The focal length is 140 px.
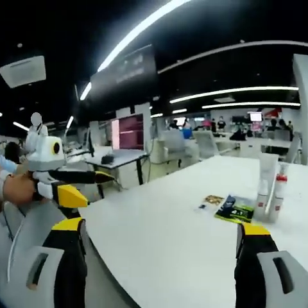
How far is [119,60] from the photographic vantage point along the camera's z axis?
69.3cm

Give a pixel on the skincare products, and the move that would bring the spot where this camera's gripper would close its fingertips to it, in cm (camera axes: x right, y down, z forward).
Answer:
(271, 189), offset (29.6, 2.8, 12.7)

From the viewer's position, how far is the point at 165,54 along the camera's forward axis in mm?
2408

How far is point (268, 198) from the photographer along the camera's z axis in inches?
9.89

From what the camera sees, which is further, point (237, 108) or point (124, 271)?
point (237, 108)

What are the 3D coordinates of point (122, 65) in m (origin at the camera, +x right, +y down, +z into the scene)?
(-0.193, -0.548, 0.689)

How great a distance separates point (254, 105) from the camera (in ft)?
13.45

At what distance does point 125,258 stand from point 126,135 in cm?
73.1

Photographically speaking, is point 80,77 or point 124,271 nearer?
point 124,271

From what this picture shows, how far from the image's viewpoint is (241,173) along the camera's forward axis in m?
0.64

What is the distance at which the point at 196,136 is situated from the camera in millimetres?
2127

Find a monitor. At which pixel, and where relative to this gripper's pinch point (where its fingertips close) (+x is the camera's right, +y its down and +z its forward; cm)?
(129, 131), offset (-16.5, -20.1, 70.8)

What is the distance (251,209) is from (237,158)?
769 mm

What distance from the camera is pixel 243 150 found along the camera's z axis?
197.6 centimetres

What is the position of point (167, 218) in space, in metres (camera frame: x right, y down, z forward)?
(0.039, 0.193, 0.373)

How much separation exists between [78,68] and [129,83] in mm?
2647

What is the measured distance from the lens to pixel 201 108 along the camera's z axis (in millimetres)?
5264

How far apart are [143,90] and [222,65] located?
3272 millimetres

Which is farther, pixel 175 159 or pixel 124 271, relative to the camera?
pixel 175 159
